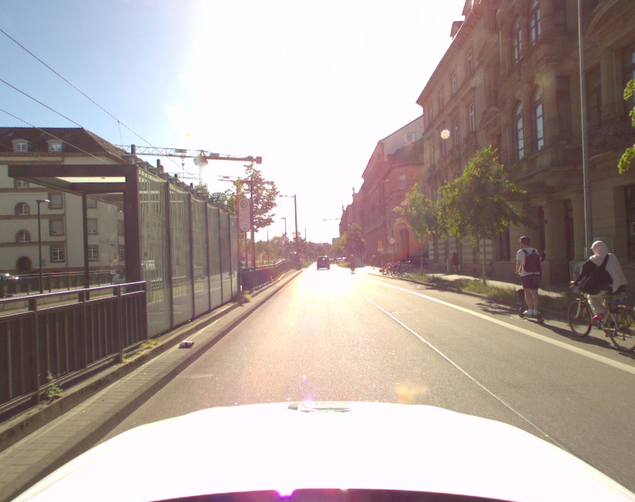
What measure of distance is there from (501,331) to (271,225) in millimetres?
12871

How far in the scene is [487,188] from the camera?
1537 centimetres

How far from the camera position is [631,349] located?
607cm

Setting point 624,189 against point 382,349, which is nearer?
point 382,349

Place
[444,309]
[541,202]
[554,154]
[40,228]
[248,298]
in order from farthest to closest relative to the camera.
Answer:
[40,228]
[541,202]
[554,154]
[248,298]
[444,309]

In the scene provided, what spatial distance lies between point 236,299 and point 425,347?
7086 mm

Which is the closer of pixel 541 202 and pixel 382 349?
pixel 382 349

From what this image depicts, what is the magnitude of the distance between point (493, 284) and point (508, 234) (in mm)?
6007

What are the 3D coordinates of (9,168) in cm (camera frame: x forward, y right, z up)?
(566, -457, 121)

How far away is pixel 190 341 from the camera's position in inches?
248

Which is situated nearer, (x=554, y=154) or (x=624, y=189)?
(x=624, y=189)

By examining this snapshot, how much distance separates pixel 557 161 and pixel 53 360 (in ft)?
54.0

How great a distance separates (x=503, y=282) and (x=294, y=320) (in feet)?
42.9

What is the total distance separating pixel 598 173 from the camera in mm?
13659

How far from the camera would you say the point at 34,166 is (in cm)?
567

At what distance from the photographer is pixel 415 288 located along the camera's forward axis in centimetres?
1868

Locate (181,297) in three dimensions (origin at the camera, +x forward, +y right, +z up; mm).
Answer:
(7500, -2679, -900)

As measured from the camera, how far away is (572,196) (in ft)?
48.3

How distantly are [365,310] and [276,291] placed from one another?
6.73m

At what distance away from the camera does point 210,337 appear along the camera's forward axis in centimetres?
685

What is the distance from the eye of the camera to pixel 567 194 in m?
14.9

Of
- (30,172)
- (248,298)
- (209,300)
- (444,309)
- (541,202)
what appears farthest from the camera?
(541,202)

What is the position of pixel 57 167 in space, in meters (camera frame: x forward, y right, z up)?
(5.67, -3.87, 1.22)
